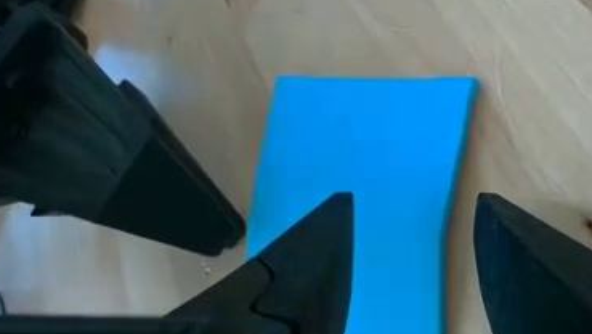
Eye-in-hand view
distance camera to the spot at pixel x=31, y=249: 41.6 cm
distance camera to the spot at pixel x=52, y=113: 15.2 cm
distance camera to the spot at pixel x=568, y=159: 9.8 cm
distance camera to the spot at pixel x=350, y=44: 15.2 cm
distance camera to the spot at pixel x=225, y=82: 20.9 cm
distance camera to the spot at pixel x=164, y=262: 24.2 cm
